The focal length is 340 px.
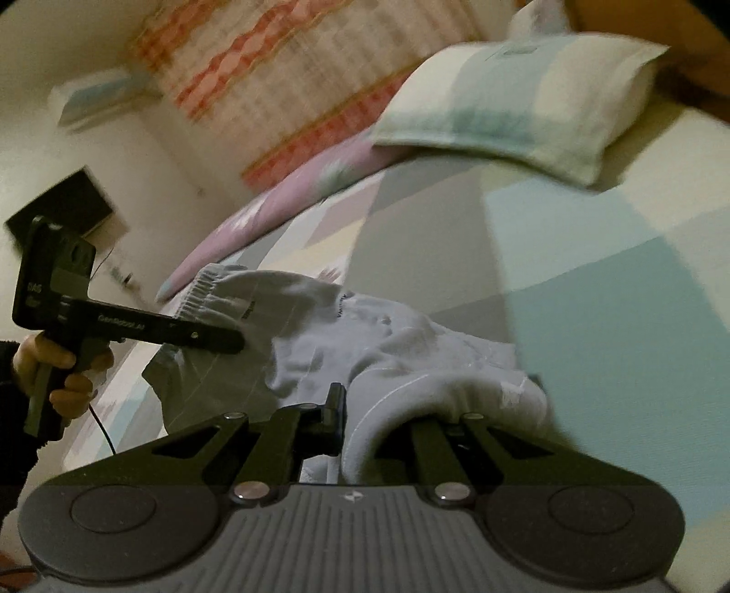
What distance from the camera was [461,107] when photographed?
52.1cm

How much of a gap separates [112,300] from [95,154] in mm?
1174

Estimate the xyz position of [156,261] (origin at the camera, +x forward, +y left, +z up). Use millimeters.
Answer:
(2104, 1426, 374)

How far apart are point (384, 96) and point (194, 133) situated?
1.693 m

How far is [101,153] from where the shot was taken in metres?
1.812

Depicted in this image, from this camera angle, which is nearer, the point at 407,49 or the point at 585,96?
the point at 585,96

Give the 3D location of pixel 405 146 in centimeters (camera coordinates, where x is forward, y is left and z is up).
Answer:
(84.6, -13.2, 45.8)

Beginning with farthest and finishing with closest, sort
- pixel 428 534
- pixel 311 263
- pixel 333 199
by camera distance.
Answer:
pixel 333 199, pixel 311 263, pixel 428 534

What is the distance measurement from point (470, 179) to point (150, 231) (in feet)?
7.714

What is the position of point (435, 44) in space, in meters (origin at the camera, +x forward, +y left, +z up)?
(1.747, -0.536, 1.847)

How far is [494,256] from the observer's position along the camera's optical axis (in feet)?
1.164

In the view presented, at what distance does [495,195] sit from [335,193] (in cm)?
64.5

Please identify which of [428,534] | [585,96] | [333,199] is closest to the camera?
[428,534]

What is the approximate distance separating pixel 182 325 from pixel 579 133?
18.25 inches

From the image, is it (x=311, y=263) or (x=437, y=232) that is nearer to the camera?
(x=437, y=232)

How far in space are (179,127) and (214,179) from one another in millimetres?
637

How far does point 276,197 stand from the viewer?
3.628 feet

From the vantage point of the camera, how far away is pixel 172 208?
91.56 inches

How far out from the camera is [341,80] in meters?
2.049

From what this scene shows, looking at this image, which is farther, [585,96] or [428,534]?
[585,96]

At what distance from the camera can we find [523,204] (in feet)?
1.290

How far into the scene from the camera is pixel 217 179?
9.093 ft

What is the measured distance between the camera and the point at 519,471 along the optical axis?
6.1cm
